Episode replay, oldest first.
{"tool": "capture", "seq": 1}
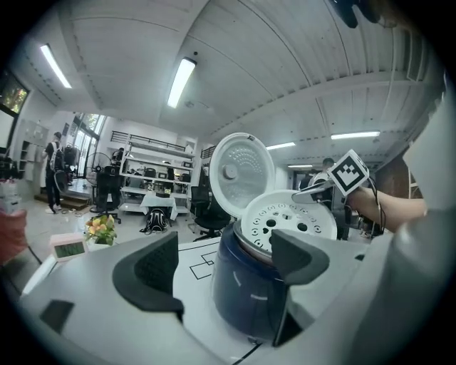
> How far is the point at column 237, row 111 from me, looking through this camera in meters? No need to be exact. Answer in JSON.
{"value_m": 2.4}
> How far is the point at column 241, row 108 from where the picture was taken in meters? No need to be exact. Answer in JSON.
{"value_m": 2.3}
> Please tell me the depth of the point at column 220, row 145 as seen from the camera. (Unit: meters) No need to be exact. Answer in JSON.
{"value_m": 0.3}
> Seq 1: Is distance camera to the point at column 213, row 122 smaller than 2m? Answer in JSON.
{"value": false}
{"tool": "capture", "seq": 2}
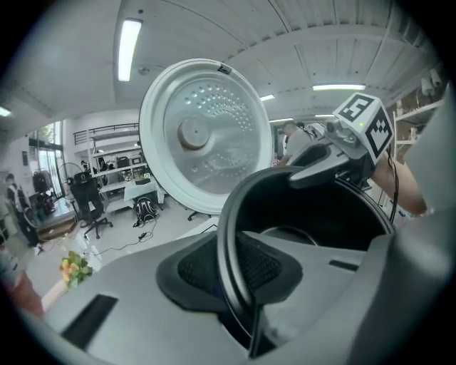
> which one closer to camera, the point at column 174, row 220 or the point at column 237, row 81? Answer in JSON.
{"value": "point at column 237, row 81"}
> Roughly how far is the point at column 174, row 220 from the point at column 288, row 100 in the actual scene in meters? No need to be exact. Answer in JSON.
{"value_m": 5.0}
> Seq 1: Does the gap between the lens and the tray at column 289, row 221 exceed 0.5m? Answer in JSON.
{"value": false}
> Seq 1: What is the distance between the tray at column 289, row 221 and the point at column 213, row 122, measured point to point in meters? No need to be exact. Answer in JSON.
{"value_m": 3.4}
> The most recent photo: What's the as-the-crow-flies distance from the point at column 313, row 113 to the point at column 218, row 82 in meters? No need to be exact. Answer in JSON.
{"value_m": 5.8}
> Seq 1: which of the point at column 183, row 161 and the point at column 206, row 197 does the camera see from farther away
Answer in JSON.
{"value": "point at column 183, row 161"}
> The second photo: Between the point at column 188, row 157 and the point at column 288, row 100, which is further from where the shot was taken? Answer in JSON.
{"value": "point at column 288, row 100"}
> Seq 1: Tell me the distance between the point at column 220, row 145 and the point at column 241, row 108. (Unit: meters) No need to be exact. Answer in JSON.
{"value_m": 2.6}
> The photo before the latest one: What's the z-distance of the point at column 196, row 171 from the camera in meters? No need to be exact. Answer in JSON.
{"value_m": 3.5}
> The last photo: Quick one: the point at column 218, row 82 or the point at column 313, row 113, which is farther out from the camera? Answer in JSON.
{"value": "point at column 313, row 113"}
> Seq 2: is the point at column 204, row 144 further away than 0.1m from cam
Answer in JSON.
{"value": true}
